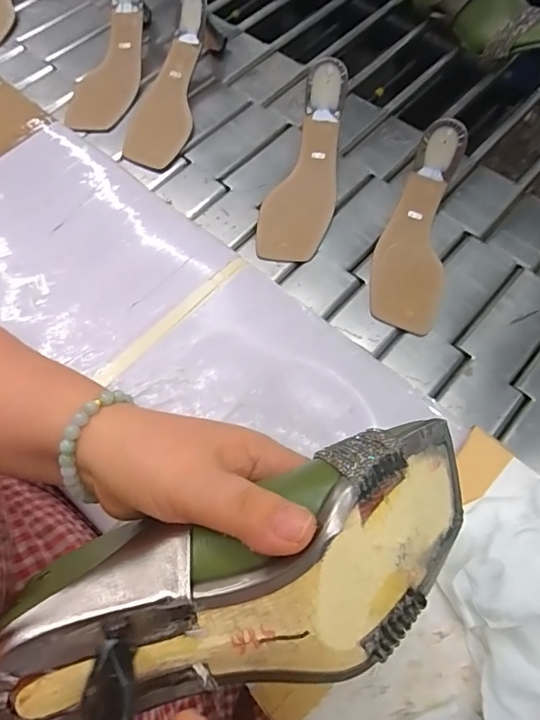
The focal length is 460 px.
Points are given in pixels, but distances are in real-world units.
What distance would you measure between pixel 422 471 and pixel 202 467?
0.102 m

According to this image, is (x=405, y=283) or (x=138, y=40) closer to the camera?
(x=405, y=283)

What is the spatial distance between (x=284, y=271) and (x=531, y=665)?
377 mm

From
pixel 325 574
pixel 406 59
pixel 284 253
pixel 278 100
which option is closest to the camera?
pixel 325 574

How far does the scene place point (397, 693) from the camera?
11.51 inches

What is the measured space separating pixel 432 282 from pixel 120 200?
33.1cm

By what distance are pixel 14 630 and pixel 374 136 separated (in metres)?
0.595

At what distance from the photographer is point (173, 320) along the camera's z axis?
1.341 ft

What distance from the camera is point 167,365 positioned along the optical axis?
0.392 meters

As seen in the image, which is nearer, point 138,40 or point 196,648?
point 196,648

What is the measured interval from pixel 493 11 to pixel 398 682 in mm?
761

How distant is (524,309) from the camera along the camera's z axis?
1.536ft

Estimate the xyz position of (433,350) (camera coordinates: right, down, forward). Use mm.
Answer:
(159, -10, 448)

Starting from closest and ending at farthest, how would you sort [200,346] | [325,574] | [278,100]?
[325,574] < [200,346] < [278,100]

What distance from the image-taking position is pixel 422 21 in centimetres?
66.3

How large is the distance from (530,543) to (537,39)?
0.604m

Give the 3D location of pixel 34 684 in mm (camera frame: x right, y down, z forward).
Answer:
(-90, 124, 174)

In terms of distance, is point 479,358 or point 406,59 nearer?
point 479,358

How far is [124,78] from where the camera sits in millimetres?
608

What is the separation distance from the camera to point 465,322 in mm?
463

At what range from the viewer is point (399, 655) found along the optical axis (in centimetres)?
30.1

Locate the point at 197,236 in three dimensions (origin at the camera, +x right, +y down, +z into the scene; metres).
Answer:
(-0.070, -0.121, 0.448)

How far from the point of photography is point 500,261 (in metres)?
0.494
